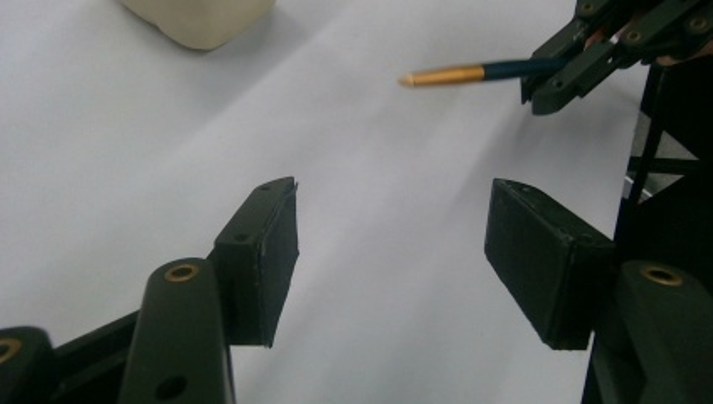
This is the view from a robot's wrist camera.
Input: Tell me how far into the scene pixel x=311, y=140 sits, measured from the camera. In mm, please.
Output: about 216 millimeters
Input: Tell me how far into the scene pixel x=140, y=160 sits, measured from the camera. In mm, please.
Output: about 181 millimeters
Input: Tell me how far into the scene pixel x=44, y=273 sits, measured from the camera. In mm, please.
Output: about 152 millimeters
